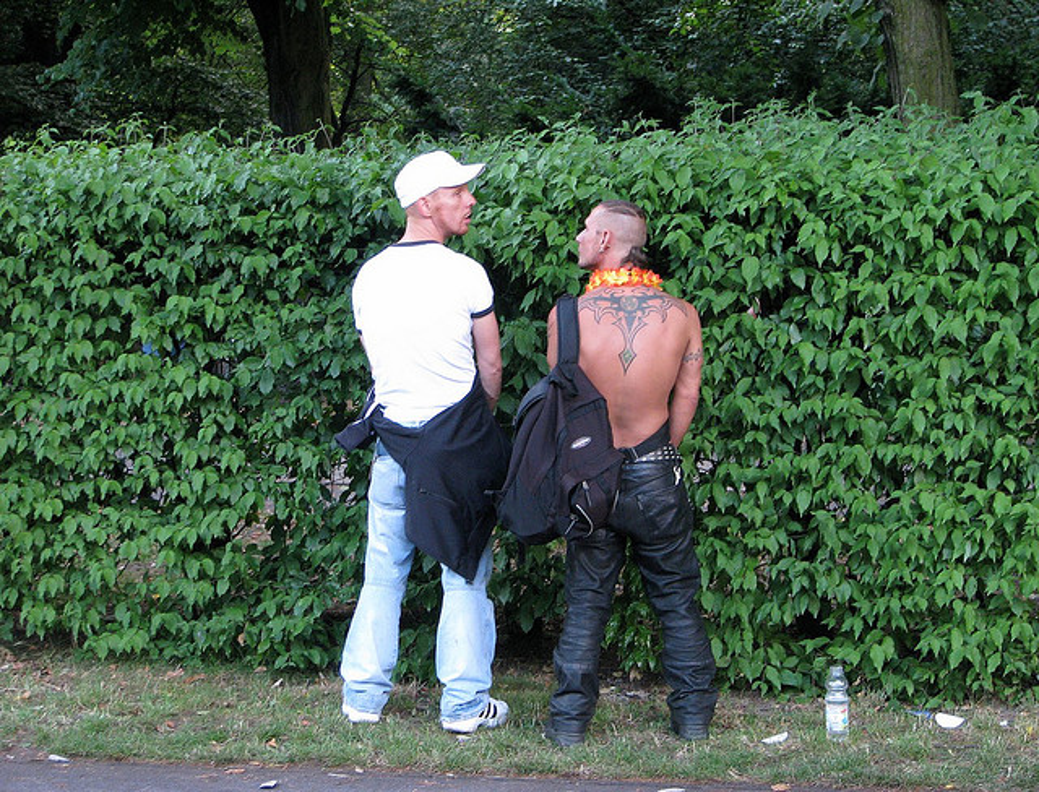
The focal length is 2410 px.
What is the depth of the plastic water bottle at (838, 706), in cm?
965.6
